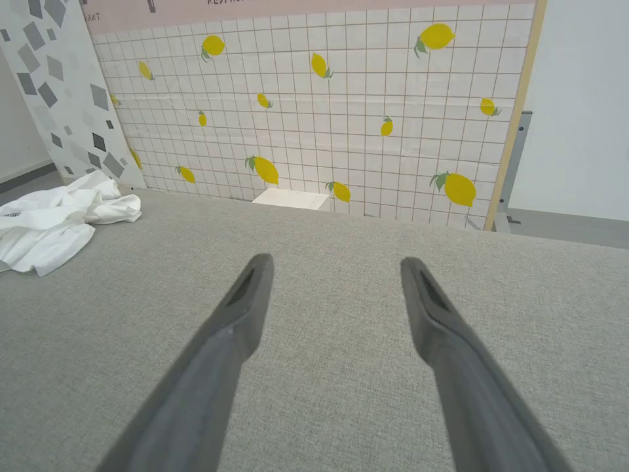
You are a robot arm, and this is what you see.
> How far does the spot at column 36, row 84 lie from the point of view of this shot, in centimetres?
125.1 cm
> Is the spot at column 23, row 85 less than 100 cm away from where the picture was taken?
no
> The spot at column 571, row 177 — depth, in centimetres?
89.3 cm
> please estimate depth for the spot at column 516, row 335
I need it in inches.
9.7 in
